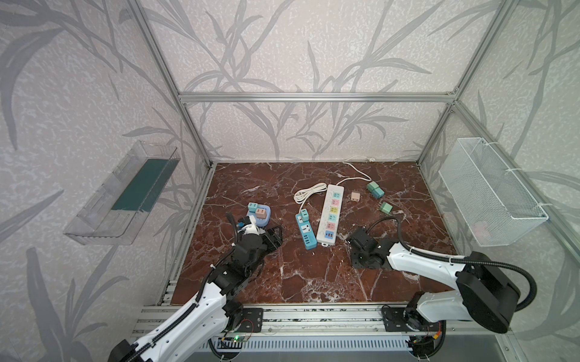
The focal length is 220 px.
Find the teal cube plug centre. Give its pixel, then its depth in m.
(252, 207), 0.972 m
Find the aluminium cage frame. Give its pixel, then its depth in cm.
(182, 98), 96.4 cm
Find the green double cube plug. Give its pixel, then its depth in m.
(375, 190), 1.090 m
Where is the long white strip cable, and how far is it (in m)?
(343, 162), 1.231 m
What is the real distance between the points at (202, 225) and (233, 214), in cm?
14.4
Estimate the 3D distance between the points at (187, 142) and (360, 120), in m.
0.86
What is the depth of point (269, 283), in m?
0.84
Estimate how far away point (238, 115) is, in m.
1.07
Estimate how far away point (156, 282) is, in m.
0.85
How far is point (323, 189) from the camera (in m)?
1.11
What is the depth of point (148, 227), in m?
0.81
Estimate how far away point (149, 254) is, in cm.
82.5
